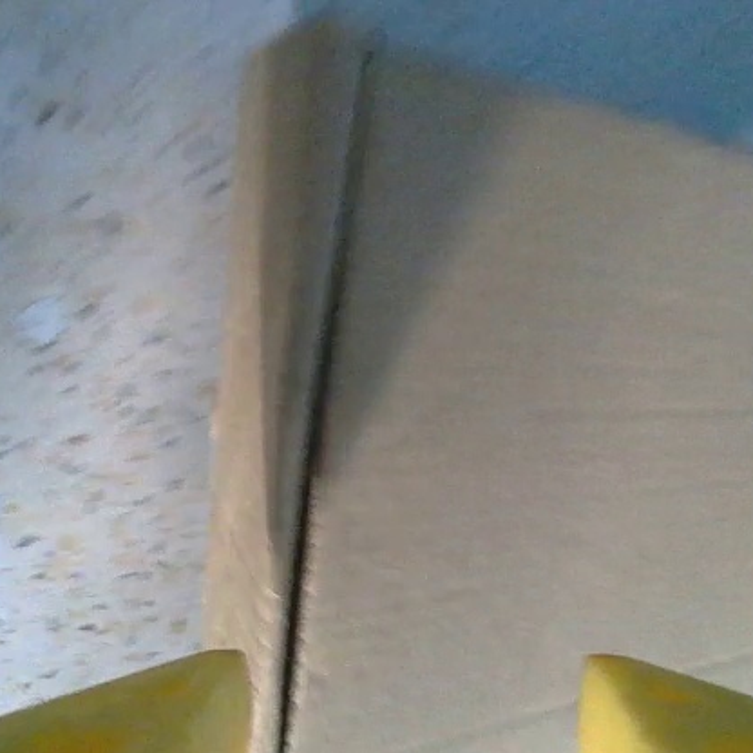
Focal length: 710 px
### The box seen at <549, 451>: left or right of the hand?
right

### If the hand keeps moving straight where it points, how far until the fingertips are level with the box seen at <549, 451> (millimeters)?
45

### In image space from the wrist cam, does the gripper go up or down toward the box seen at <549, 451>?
up

